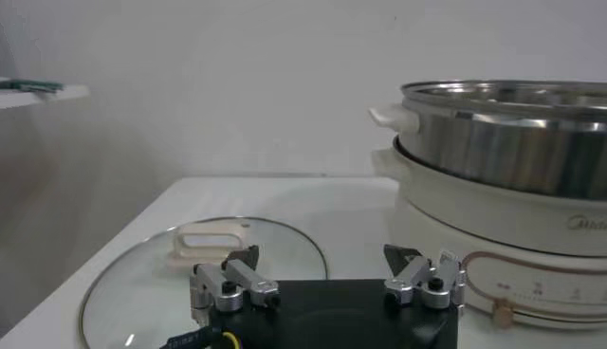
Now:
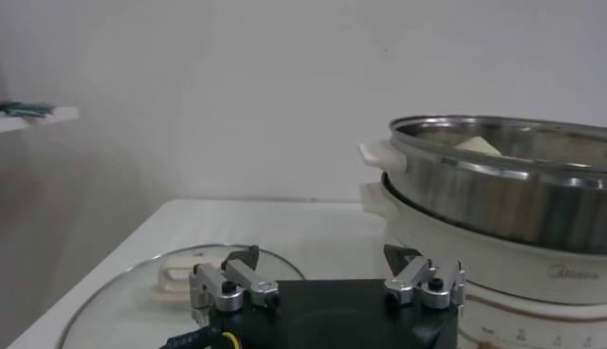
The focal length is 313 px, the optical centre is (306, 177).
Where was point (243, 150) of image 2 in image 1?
[251, 126]
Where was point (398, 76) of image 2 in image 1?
[408, 45]
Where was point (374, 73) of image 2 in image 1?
[382, 43]
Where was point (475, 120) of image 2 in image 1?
[489, 85]
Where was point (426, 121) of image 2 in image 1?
[438, 87]
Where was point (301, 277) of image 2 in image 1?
[313, 245]
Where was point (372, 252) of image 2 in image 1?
[383, 222]
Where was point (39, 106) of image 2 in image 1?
[49, 83]
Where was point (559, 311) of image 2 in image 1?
[577, 264]
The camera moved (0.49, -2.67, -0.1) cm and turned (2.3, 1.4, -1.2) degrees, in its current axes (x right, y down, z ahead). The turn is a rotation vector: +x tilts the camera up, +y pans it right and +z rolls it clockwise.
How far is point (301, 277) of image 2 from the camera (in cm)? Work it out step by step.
Match in image 1: (313, 245)
Lens distortion: small
Corrected for the turn = (313, 245) rotated by (-2.3, -1.4, 1.2) degrees = (304, 258)
Parallax in y = 258 - 277 = -19 px
Pixels from centre = 258 - 177 = 81 px
Depth = (focal length * move down - pixels from centre * move ahead) / parallax = (313 * (-2.67) - 81 * (-0.1)) / (-19) = (-835.71 - (-8.1)) / (-19) = -827.61 / (-19) = 43.6 cm
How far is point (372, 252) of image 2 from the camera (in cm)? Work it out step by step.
Match in image 1: (383, 222)
Lens distortion: small
Corrected for the turn = (383, 222) rotated by (-2.3, -1.4, 1.2) degrees = (374, 236)
Parallax in y = 236 - 252 = -16 px
Pixels from centre = 236 - 177 = 59 px
Depth = (focal length * move down - pixels from centre * move ahead) / parallax = (313 * (-2.67) - 59 * (-0.1)) / (-16) = (-835.71 - (-5.9)) / (-16) = -829.81 / (-16) = 51.9 cm
